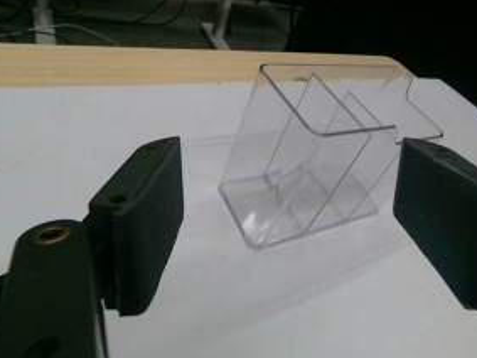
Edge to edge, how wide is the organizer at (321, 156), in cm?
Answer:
Approx. 14.5 centimetres.
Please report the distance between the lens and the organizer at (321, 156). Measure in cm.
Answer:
Approx. 19.1 centimetres.
